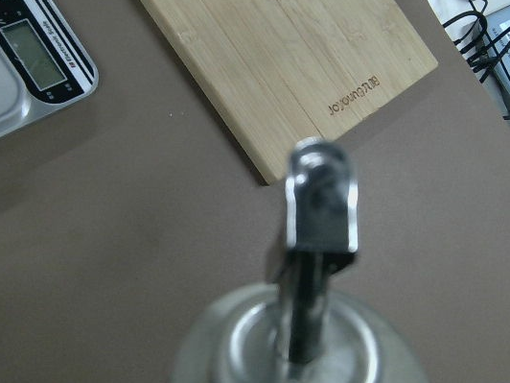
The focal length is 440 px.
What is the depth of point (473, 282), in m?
0.43
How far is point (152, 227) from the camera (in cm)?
33.9
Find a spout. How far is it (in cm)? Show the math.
Pixel: (319, 186)
Endpoints: (286, 249), (354, 255)
Apparent size = √((354 − 286)² + (255 − 249)²) = 68 px
Actual size ≈ 1.9 cm
Depth = focal length × actual size / apparent size = 440 × 1.9 / 68 = 12.3 cm
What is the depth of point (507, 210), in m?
0.47
